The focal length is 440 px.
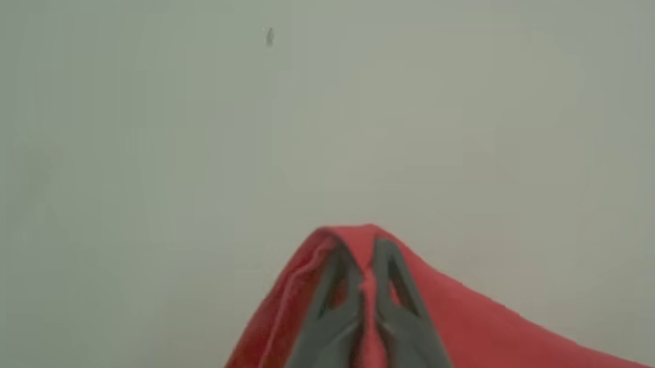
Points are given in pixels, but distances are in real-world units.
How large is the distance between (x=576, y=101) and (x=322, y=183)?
20.1 cm

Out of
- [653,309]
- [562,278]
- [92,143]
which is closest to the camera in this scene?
[92,143]

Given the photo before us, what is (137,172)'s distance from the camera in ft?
0.799

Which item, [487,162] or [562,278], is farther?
[562,278]

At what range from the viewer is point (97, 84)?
0.765 ft

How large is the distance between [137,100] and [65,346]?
148 millimetres

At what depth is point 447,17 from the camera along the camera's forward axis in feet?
0.913

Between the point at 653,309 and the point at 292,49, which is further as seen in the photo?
the point at 653,309

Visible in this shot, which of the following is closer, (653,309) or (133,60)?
(133,60)

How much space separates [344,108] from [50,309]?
8.11 inches

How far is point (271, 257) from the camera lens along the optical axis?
270mm

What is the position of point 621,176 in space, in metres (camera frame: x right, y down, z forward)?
(0.294, -0.008, 0.416)

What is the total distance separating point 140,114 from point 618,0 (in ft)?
1.072

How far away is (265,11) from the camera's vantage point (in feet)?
0.822

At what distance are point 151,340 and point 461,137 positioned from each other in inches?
9.38

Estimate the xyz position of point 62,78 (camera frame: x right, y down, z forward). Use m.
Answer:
(-0.134, -0.053, 0.229)

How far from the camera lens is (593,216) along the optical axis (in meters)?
0.424

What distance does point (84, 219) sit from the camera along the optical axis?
239mm

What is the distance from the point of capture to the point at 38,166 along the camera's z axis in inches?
9.09

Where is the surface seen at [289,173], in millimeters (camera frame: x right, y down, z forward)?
(-23, -6, 266)

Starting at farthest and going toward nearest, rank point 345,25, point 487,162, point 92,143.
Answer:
1. point 487,162
2. point 345,25
3. point 92,143

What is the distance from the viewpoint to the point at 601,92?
0.324 meters

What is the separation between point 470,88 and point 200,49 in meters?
0.169
